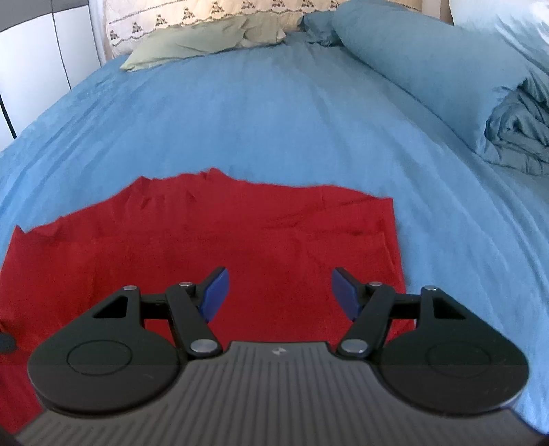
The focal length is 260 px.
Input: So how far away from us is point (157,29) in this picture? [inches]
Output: Roughly 35.6 inches
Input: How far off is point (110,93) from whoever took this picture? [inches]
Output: Roughly 21.4 inches
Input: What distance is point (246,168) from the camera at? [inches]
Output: Roughly 10.8 inches
